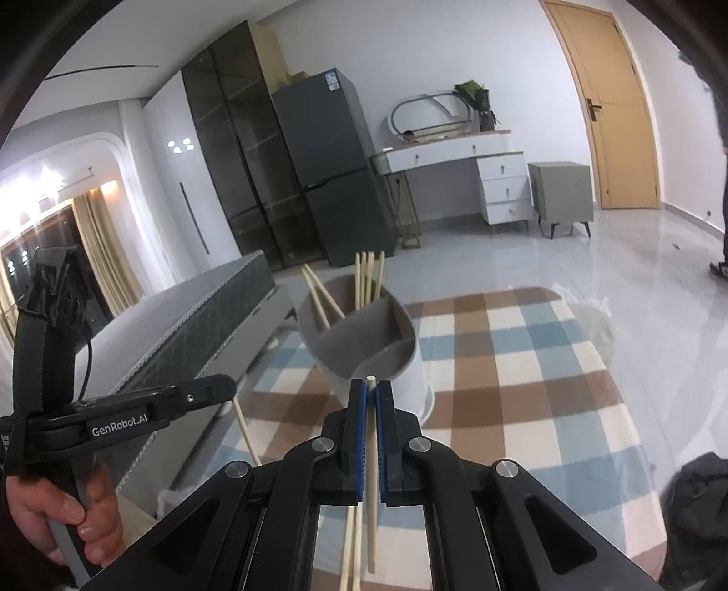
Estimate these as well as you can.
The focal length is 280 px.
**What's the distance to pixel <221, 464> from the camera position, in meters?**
Pixel <221, 464> sits about 0.342 m away.

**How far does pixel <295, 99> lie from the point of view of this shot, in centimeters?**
Maybe 140.6 cm.

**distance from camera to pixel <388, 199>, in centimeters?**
Pixel <388, 199> sits about 199.5 cm away.

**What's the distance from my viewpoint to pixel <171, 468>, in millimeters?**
Around 581 mm.

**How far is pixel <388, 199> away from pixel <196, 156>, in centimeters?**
approx 175.3 cm

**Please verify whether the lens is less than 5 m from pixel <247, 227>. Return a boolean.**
True

